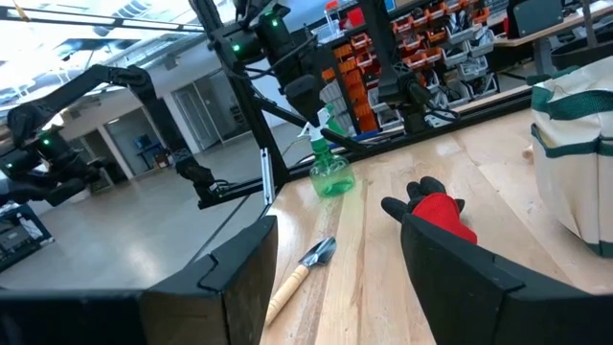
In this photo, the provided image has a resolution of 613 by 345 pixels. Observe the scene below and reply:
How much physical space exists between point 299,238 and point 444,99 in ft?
6.826

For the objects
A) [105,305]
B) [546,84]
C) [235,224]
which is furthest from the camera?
[235,224]

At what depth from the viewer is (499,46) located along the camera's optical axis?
2037mm

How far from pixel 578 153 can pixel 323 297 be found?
0.941 ft

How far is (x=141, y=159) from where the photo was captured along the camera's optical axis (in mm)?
4829

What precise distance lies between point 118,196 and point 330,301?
5814mm

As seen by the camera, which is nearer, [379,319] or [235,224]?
[379,319]

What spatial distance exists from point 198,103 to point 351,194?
473.5 centimetres

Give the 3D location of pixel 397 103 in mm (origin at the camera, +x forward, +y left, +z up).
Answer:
(696, -200, 157)

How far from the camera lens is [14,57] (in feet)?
13.104

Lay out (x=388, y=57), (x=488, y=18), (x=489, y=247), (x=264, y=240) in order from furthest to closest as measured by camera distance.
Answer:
(x=488, y=18), (x=388, y=57), (x=489, y=247), (x=264, y=240)

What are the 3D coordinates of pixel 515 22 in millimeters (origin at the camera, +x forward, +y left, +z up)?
(1906, -1292, 939)

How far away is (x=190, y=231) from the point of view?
3.078 metres

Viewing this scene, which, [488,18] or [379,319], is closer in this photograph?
[379,319]

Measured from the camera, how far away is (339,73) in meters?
2.685

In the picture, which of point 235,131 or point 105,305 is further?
point 235,131

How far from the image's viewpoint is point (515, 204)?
0.383 metres

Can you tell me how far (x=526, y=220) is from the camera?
1.151 feet

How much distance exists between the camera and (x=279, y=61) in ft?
1.726

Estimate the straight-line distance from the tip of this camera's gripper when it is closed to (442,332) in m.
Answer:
0.045

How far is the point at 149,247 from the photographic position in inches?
120.02

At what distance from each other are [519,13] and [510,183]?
202.2 centimetres

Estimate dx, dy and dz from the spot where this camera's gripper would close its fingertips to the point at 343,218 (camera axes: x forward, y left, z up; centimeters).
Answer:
(41.7, -4.9, -5.8)

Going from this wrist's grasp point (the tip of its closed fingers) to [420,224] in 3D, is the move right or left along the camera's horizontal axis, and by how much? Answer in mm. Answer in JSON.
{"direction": "right", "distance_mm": 24}

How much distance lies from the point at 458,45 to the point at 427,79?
0.926ft

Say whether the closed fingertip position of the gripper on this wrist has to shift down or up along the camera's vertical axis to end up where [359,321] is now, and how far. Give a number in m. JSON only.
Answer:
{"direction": "down", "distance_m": 0.133}

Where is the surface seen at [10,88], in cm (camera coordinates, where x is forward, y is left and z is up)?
(432.0, 419.2, 119.4)
